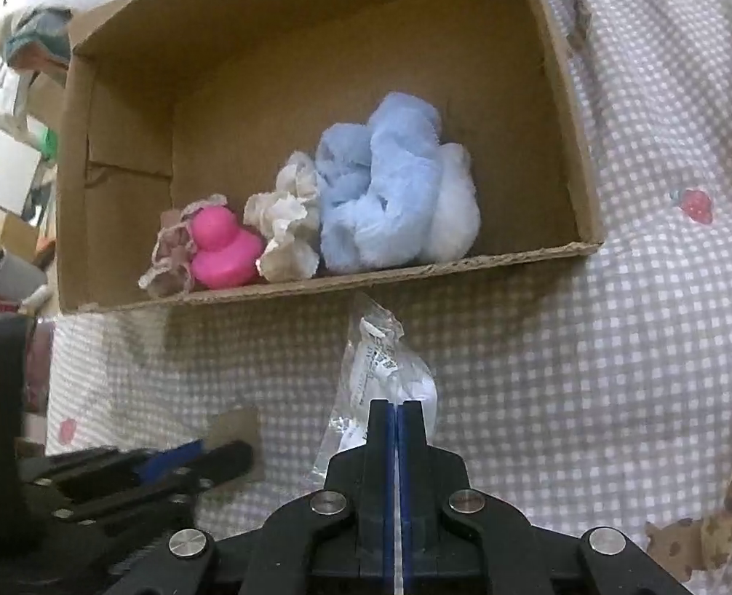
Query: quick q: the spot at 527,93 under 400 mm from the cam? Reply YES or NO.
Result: YES
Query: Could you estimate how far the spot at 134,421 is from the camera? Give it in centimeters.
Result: 27.8 cm
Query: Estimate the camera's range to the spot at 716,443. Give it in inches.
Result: 5.0 in
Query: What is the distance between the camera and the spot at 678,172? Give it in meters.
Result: 0.178 m
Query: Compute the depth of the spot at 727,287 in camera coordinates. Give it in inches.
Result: 5.5 in
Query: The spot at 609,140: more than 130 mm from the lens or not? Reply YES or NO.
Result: YES
